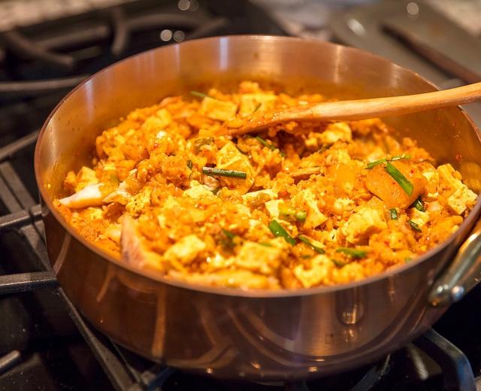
End to end, the white tofu chunk seen at (235,164) spans about 3 centimeters.
At full length, the kimchi fried rice seen at (261,195) measures close to 23 centimeters.
Measured from the camera, the sliced green onion seen at (223,173) is 52 centimeters away.
